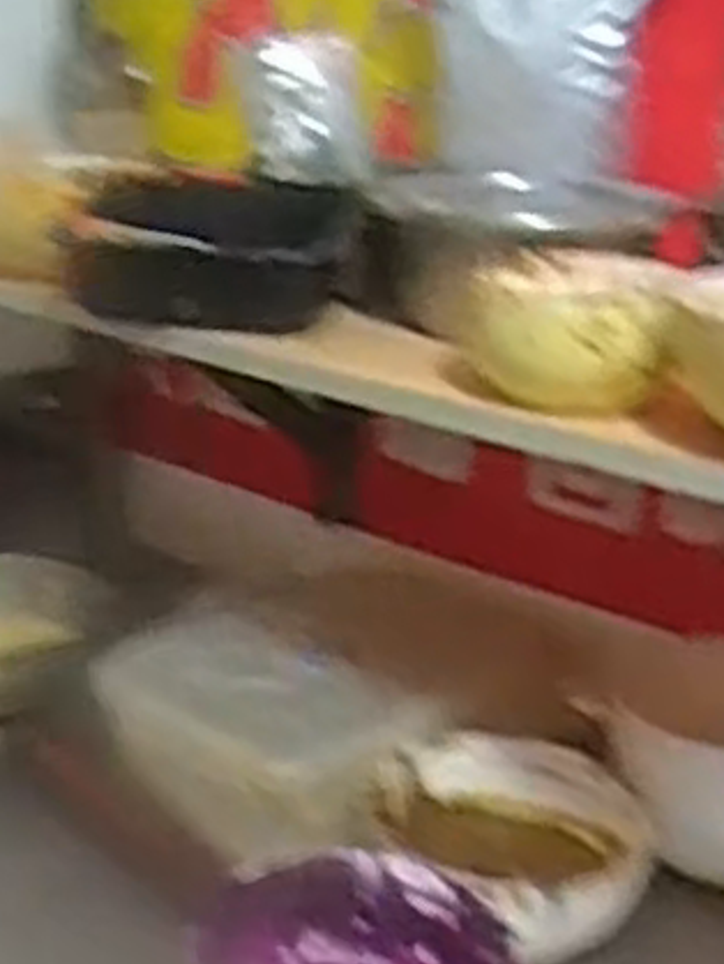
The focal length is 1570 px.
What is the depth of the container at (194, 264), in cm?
103.4
